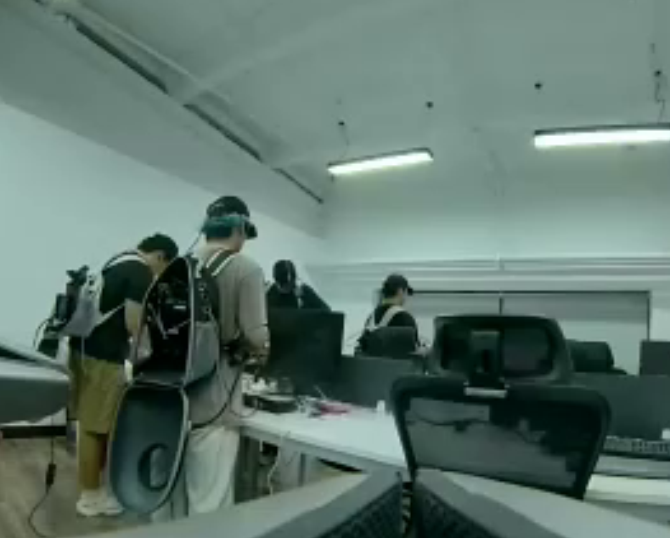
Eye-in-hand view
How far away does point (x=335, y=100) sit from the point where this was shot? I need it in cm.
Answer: That's 387.0 cm.
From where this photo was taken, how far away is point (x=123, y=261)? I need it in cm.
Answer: Close to 181.3 cm.
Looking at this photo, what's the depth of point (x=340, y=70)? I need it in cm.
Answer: That's 339.0 cm.
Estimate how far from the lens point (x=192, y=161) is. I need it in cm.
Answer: Maybe 415.8 cm.
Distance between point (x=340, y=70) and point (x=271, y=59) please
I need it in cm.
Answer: The distance is about 64.0 cm.
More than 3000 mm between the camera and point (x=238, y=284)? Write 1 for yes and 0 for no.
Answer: 0
